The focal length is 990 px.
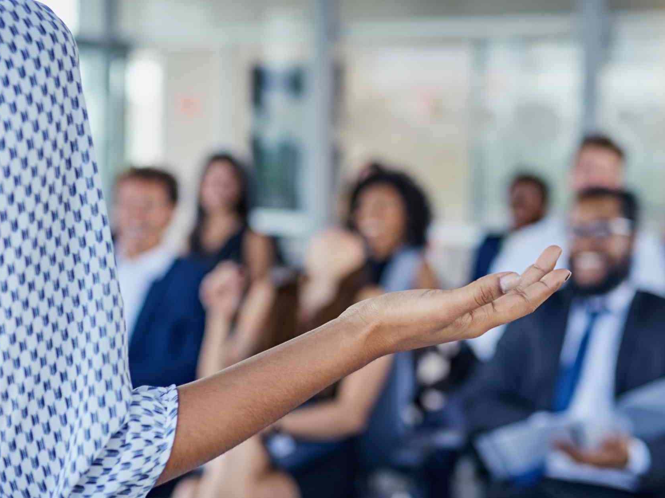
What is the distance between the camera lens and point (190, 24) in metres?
8.00

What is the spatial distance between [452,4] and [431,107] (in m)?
0.75

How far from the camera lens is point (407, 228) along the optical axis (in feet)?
16.5

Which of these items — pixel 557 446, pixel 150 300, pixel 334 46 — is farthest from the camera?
pixel 334 46

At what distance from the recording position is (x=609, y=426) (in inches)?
127

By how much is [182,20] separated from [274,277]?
4513 mm

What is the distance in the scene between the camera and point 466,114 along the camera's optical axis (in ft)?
23.1

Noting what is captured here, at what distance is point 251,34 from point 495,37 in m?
2.00

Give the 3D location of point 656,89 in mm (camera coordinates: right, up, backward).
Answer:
(2077, 1026, -6341)

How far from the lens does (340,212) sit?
7445 mm

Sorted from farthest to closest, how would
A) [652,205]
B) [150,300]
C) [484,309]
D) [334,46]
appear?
[334,46], [652,205], [150,300], [484,309]

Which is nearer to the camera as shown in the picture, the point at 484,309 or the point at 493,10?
the point at 484,309

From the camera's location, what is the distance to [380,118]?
7417mm

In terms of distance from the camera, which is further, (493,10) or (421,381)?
(493,10)

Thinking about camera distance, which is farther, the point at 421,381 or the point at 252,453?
the point at 421,381

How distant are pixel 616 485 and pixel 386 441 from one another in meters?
0.90

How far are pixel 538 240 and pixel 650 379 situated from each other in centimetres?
152

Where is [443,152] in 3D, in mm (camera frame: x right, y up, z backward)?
(799, 699, -7143)

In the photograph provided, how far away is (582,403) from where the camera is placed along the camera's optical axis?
3.40 meters

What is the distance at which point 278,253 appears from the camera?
266 inches

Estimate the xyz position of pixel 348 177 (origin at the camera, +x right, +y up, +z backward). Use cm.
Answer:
(12, 55, -750)

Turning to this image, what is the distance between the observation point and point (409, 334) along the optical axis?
96 cm

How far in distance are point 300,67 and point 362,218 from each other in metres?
3.00
